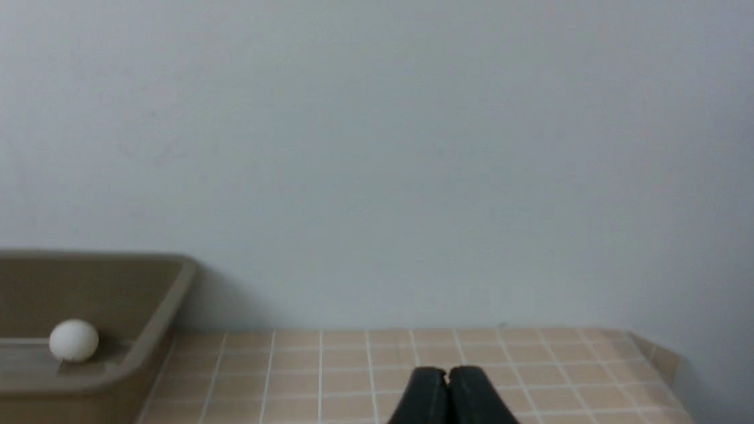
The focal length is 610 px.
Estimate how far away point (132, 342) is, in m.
0.610
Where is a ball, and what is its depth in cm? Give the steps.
Position in the image: (74, 339)
Opposite edges: (74, 319), (74, 362)
Apparent size = 362 - 319 = 43 px
Real size ~ 3.9 cm
Depth = focal length * real size / apparent size = 610 * 3.9 / 43 = 55.3 cm
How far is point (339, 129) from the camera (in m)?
0.578
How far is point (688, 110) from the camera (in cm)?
61.1
